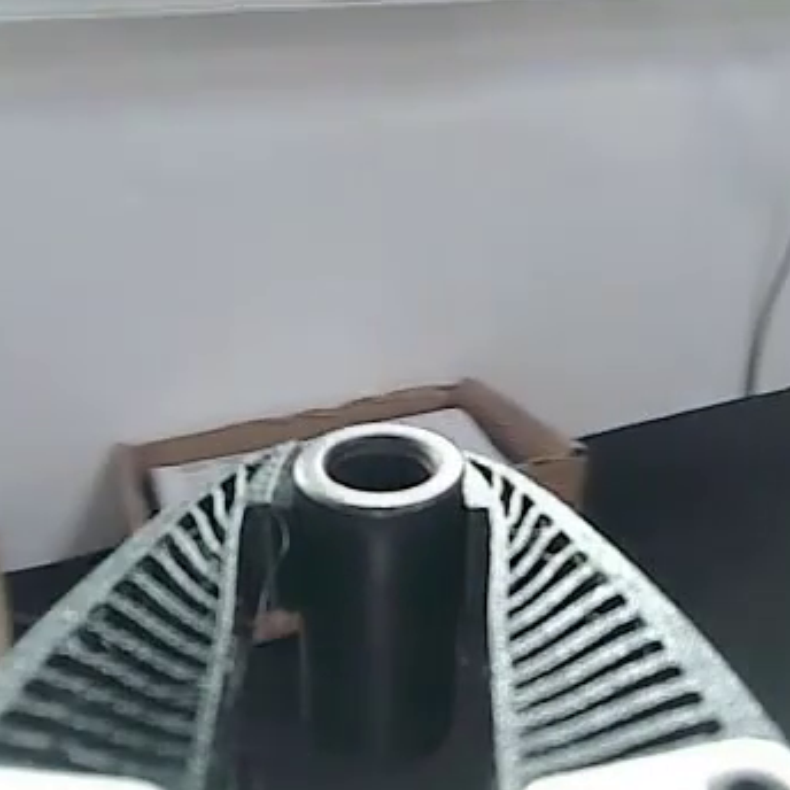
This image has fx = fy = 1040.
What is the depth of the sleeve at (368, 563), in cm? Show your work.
Actual span ≈ 4.0 cm
Endpoints: (361, 755), (374, 425)
Apparent span = √((374 − 361)² + (755 − 425)²) = 330 px
Depth = focal length × actual span / apparent span = 1040 × 4.0 / 330 = 12.6 cm
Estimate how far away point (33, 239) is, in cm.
44.0
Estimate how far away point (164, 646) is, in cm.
9.7
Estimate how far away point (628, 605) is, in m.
0.103
